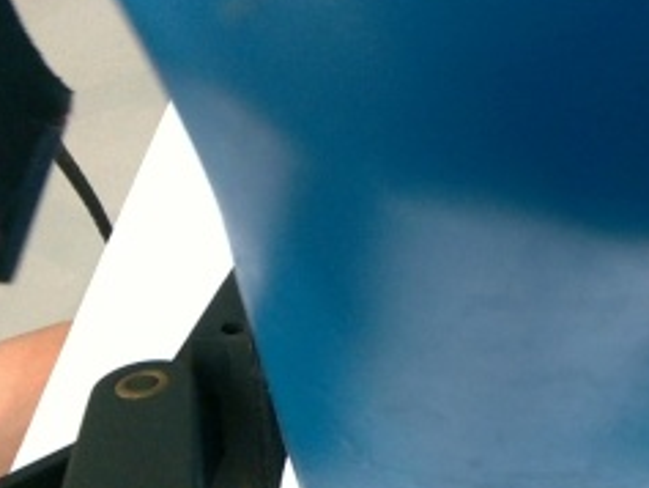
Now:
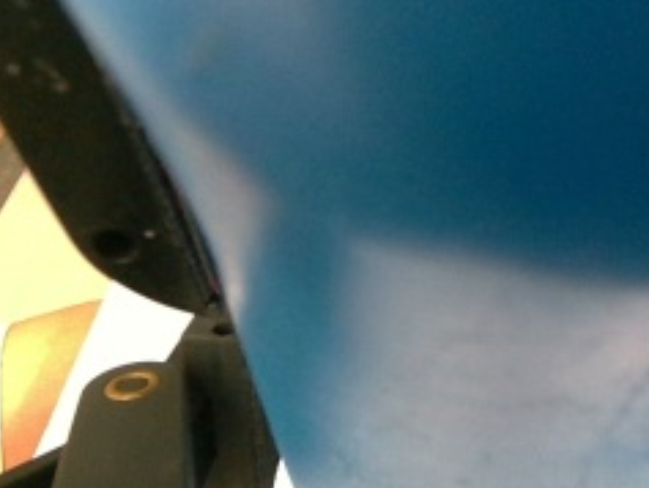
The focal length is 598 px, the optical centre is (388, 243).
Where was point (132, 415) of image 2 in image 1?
on the gripper
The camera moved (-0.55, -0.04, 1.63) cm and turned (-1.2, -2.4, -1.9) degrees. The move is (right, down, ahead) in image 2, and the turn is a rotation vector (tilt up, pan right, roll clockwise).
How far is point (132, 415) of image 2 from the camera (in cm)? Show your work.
Match in image 1: it moves with the camera, so can't triangulate
Depth ≈ 6.8 cm
